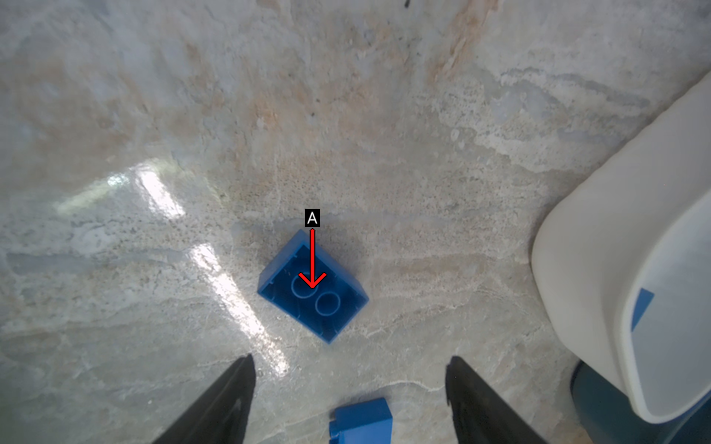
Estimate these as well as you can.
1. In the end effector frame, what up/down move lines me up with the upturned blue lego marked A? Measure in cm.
0.6 centimeters up
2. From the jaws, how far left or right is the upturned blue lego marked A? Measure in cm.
1.8 centimeters to the left
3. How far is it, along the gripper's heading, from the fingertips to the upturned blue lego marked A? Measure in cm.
3.9 centimeters
